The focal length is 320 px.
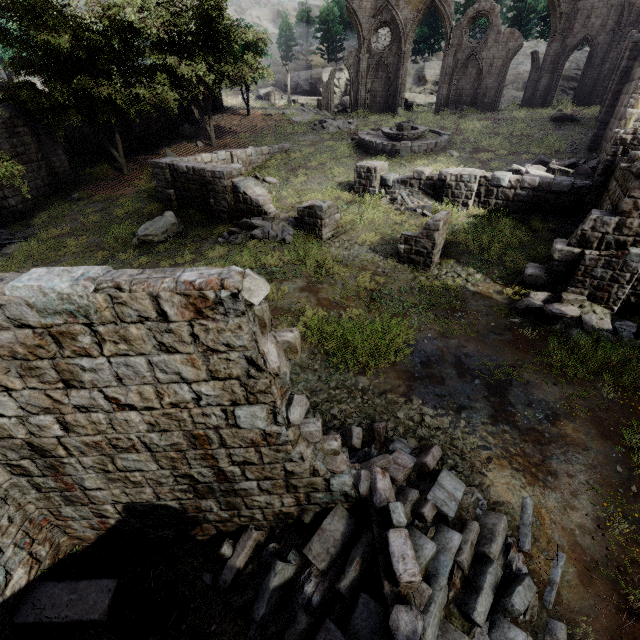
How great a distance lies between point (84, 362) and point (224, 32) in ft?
89.6

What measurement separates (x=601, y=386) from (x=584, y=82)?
99.7 ft

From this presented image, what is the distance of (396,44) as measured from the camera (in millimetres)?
29391

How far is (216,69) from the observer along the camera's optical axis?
22969 mm

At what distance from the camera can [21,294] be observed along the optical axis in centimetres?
289

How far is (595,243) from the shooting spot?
8945 millimetres

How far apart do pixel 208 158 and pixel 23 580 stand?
65.9 ft

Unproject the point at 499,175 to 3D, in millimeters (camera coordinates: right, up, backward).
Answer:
(7564, 6089, -13484)

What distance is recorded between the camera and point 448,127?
24.9 metres

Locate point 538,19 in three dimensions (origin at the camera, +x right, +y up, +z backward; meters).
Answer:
(29.77, 40.94, -43.59)

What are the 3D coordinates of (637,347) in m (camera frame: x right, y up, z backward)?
(8.34, -0.72, -8.41)

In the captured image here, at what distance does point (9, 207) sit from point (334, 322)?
2193 cm

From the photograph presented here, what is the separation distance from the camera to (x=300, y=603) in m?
4.66

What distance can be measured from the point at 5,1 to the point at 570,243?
94.1ft

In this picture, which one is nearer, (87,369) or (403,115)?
(87,369)

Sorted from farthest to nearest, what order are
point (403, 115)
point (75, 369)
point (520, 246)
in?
point (403, 115) > point (520, 246) > point (75, 369)

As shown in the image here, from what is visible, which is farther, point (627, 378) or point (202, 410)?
point (627, 378)

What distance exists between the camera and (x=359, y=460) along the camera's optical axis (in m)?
6.36

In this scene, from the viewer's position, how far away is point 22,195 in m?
19.5

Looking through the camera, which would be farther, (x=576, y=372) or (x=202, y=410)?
(x=576, y=372)

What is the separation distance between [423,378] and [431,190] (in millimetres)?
10770

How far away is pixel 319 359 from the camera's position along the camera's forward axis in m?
8.91

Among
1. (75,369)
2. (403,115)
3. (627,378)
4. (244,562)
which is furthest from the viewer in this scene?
(403,115)
